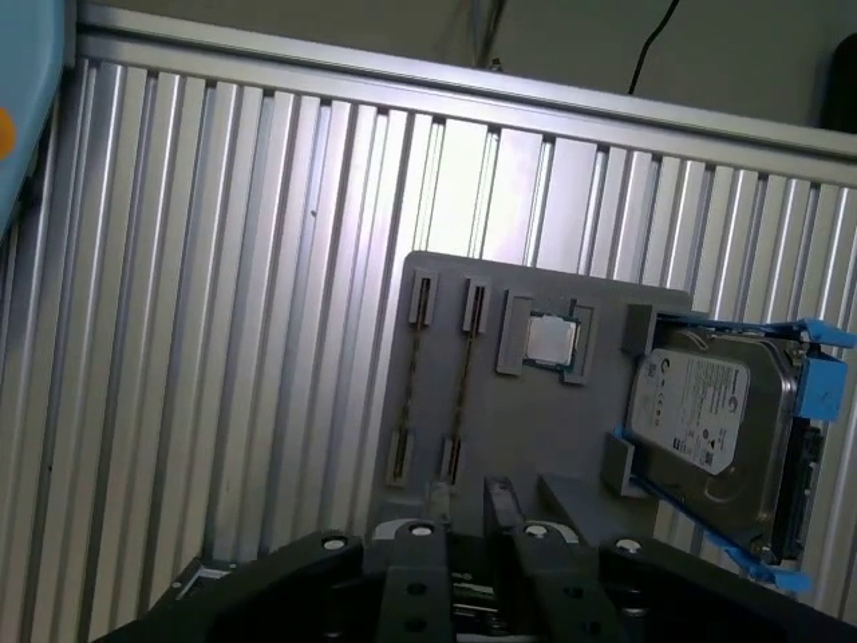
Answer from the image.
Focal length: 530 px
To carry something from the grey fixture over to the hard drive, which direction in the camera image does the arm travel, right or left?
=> right
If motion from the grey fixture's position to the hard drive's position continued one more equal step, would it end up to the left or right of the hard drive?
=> right
